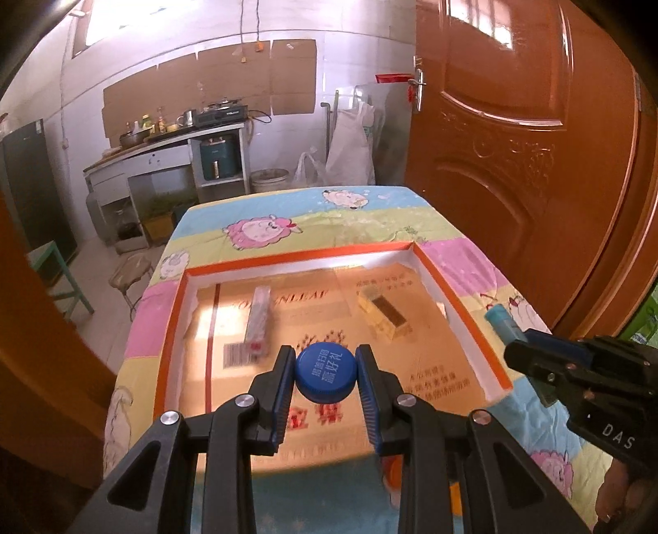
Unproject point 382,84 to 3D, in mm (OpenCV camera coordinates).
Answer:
(378, -1379, 1273)

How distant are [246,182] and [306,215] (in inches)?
48.77

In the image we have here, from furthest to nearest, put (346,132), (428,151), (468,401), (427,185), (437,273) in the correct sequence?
1. (346,132)
2. (427,185)
3. (428,151)
4. (437,273)
5. (468,401)

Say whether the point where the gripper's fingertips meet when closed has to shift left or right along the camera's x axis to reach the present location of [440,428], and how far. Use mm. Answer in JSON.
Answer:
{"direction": "right", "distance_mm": 35}

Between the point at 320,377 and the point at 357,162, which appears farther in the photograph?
the point at 357,162

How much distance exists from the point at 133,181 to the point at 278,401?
1.880m

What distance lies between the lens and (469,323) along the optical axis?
0.748ft

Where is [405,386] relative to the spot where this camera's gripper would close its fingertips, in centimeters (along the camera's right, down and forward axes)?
(7.0, 5.3, 7.5)

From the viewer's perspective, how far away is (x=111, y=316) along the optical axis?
1.047 meters

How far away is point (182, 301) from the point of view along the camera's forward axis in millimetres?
252

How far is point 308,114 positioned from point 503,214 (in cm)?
167.5

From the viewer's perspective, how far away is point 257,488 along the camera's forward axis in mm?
139

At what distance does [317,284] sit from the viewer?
0.303m

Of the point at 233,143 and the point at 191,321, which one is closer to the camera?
the point at 191,321

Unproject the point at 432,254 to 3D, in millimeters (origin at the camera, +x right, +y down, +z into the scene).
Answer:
(163, -51, 364)

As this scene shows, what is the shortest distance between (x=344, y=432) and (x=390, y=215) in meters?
0.386

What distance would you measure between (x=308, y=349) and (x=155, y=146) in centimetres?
163.0

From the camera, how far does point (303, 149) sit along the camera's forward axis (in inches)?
68.65

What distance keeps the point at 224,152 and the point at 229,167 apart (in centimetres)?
11.3

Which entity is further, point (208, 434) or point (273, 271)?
point (273, 271)

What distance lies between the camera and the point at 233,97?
1.391 metres

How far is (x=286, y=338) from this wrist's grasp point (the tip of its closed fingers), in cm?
11.9

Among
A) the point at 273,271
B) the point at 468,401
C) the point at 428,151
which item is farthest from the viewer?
the point at 428,151

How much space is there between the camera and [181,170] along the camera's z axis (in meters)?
1.455

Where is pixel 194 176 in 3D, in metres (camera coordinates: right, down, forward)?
(-0.827, -0.695, 1.317)

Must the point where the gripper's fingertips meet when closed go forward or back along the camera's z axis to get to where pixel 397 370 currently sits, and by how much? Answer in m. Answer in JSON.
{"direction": "forward", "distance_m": 0.086}

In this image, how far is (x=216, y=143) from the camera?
4.258 ft
